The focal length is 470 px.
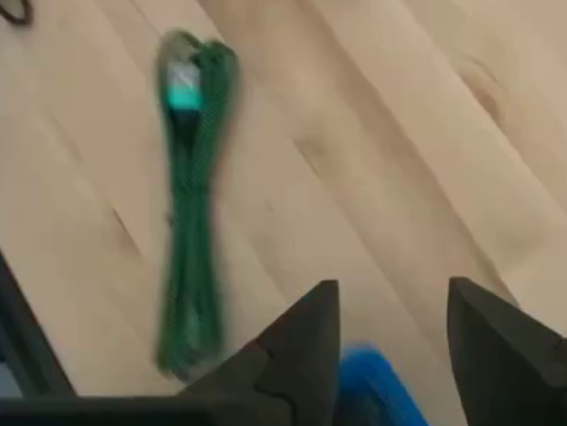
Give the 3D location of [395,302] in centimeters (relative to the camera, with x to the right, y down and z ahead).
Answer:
(5.3, 4.3, 21.9)

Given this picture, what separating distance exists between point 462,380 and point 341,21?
21.5 cm

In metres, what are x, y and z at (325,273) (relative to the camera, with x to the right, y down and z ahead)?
(0.021, 0.029, 0.228)

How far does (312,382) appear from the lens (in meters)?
0.07

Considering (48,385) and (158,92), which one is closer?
(48,385)

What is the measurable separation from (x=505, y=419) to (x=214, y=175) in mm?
196

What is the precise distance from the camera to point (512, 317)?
0.258 ft

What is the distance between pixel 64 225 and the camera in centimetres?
25.4

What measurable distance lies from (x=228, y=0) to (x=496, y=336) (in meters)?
0.24

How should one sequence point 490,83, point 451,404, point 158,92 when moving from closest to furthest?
point 451,404 < point 490,83 < point 158,92

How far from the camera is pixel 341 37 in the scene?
25.2 cm

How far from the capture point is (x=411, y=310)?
21.7 cm

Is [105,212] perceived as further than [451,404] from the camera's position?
Yes

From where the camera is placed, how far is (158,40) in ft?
0.88

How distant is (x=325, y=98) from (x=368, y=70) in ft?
0.09

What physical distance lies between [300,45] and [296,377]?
22.1 centimetres

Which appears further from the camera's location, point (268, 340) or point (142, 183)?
point (142, 183)

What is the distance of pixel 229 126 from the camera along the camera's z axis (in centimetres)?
25.1

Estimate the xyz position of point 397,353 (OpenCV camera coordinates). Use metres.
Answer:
(0.053, 0.065, 0.215)

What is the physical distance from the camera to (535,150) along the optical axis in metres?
0.22

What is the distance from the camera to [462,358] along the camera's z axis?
0.09 meters

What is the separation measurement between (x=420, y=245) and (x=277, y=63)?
0.399ft

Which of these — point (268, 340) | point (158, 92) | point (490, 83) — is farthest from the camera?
point (158, 92)
